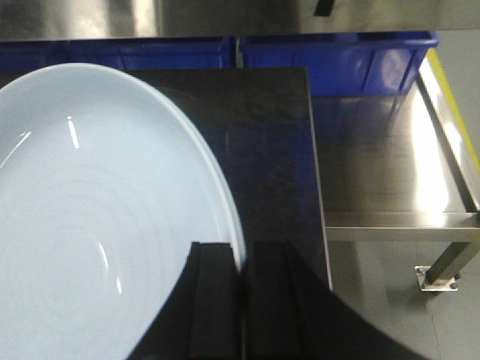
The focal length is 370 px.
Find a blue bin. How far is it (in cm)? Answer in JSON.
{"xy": [182, 52], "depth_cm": 95.8}
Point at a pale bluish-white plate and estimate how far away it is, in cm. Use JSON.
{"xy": [112, 183], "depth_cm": 16.6}
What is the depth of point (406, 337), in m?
1.039
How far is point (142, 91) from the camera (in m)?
0.145
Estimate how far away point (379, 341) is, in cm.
7.1
